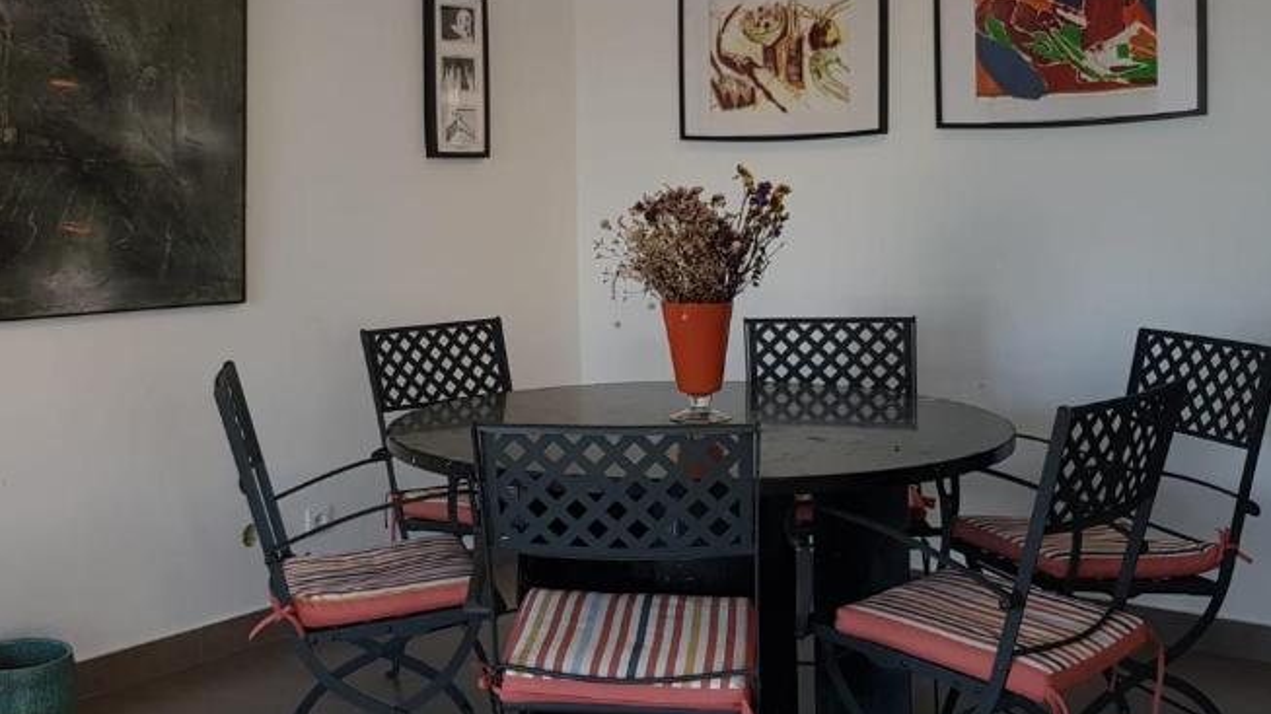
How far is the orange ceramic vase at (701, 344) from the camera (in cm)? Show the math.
Edges: (697, 302), (697, 399)
True span ≈ 22.4 cm
Span in pixels = 399 - 302 = 97 px
Focal length ≈ 1470 px
Distance = focal length * true span / span in pixels = 1470 * 22.4 / 97 = 339.5 cm
